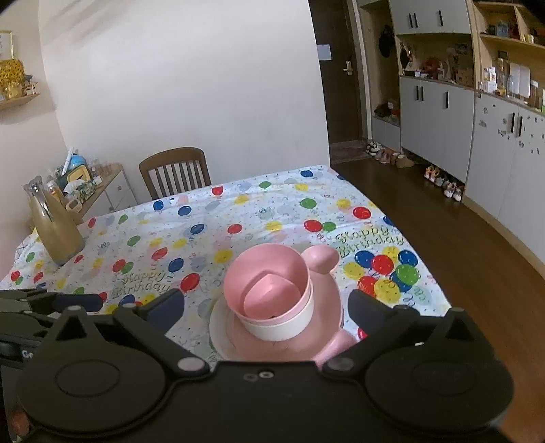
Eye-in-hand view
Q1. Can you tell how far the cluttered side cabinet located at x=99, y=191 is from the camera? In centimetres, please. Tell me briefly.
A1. 107.3 centimeters or so.

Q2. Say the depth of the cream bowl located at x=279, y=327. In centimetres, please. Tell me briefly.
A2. Close to 30.0 centimeters.

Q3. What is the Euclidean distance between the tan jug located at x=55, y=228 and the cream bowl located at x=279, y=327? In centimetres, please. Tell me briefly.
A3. ~75.1 centimeters

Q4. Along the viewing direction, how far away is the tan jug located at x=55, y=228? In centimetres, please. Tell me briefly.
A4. Roughly 58.9 centimeters.

